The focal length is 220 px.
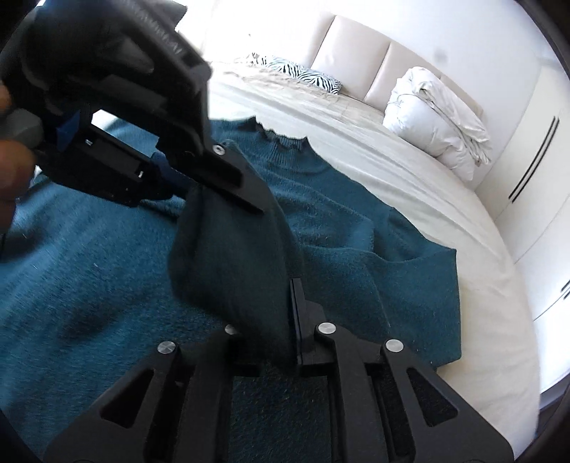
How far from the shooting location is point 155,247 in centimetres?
13.3

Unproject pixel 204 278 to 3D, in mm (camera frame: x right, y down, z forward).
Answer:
(-31, 20, 87)

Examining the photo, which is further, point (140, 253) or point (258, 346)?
point (140, 253)

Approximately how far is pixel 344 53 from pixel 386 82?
13.51 inches

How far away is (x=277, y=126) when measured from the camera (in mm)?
362

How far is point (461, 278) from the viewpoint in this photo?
0.257 metres

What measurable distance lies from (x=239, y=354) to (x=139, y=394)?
0.039 m

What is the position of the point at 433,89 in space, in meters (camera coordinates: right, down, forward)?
(0.690, -0.634, 0.661)

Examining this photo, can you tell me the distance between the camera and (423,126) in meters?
0.766

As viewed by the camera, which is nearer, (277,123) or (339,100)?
(277,123)

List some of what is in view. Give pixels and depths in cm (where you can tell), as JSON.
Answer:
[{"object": "bed", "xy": [410, 167], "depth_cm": 50.3}, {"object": "zebra-print pillow", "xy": [306, 77], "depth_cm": 105.5}, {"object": "sweater", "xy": [107, 271]}, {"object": "rolled duvet", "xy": [435, 121], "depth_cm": 72.5}]

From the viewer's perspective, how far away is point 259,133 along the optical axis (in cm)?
25.2

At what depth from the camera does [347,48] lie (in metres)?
1.065

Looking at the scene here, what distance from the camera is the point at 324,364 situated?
6.4cm

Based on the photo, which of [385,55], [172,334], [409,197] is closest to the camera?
[172,334]

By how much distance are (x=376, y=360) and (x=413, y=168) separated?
0.608 metres

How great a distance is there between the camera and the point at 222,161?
0.091m

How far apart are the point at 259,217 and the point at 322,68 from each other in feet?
5.206
